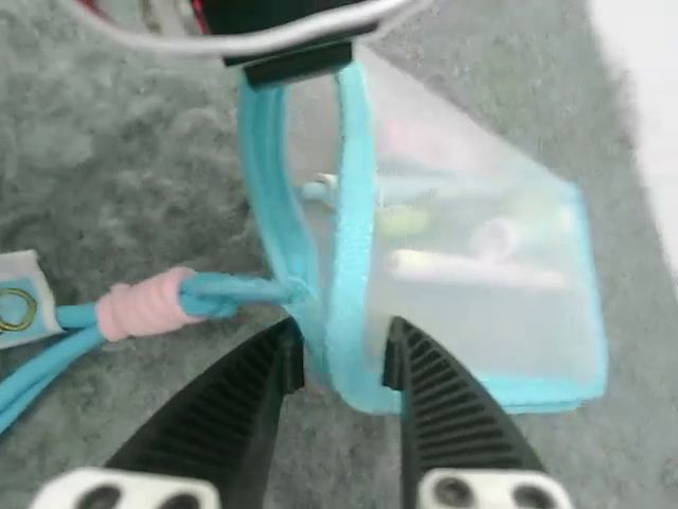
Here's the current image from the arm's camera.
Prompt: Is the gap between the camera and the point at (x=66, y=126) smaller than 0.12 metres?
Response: No

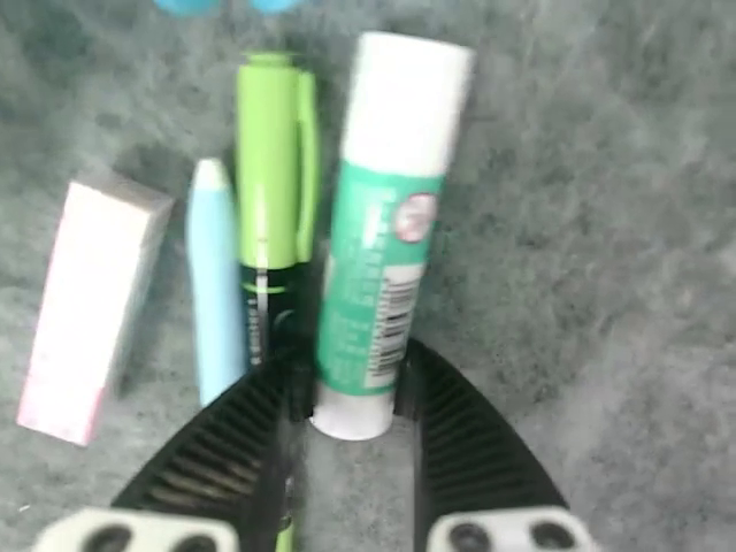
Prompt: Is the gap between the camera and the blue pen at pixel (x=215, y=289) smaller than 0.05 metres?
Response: No

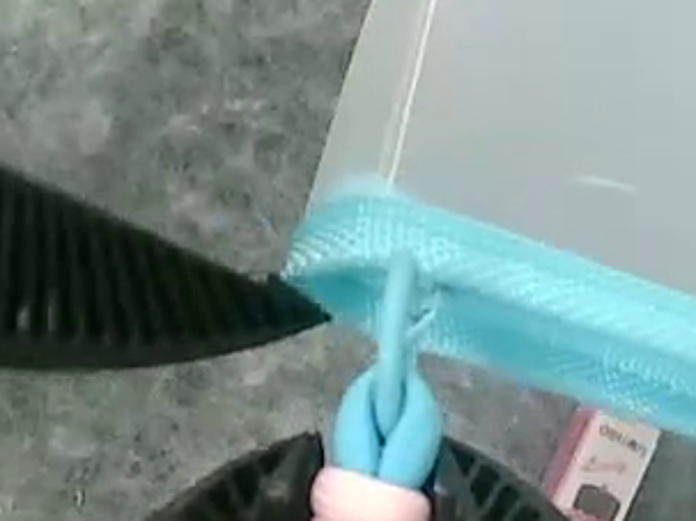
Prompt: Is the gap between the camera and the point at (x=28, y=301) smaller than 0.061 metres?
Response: No

